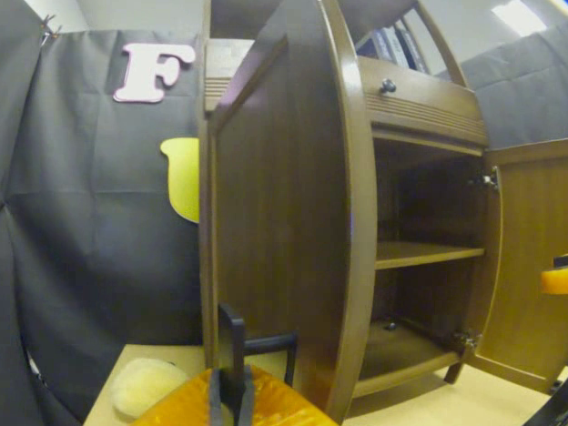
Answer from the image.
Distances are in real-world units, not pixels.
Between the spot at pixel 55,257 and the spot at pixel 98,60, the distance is 38.3 centimetres.
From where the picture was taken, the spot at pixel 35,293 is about 31.6 centimetres away.
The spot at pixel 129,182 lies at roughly 38.1 centimetres from the camera.
